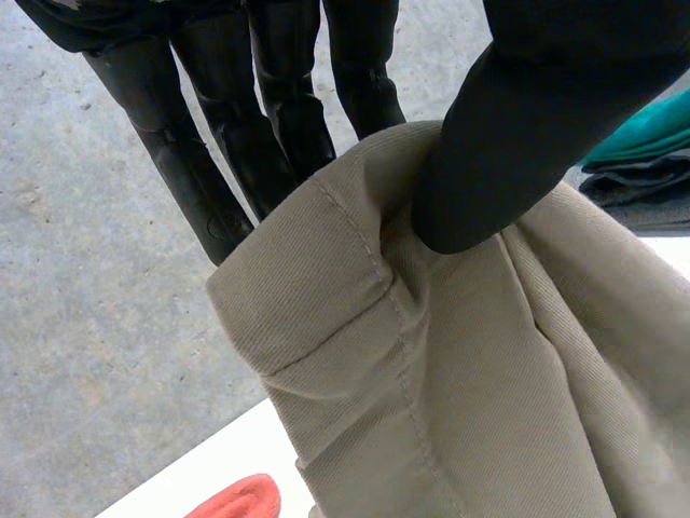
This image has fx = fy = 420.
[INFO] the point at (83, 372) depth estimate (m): 0.563
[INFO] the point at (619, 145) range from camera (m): 0.568
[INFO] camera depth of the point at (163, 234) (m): 0.604
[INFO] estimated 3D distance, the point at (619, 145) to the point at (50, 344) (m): 0.802
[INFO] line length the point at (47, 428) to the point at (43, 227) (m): 0.263
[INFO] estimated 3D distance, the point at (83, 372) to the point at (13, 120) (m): 0.335
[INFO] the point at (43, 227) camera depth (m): 0.541
